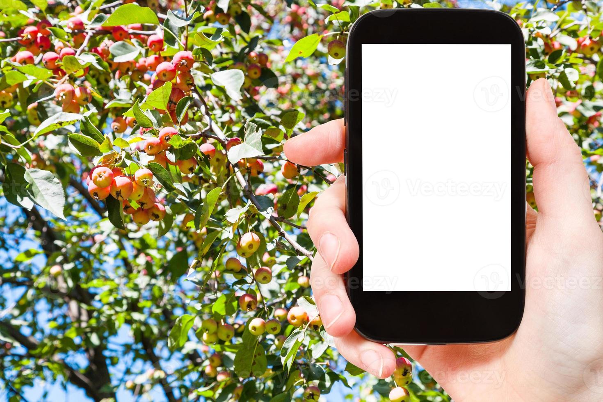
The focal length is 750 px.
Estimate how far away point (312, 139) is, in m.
0.29
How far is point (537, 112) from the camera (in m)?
0.28
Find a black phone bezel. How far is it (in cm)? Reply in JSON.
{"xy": [433, 305], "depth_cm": 27.1}
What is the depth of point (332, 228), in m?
0.27
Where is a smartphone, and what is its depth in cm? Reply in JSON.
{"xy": [436, 174], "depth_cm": 27.7}
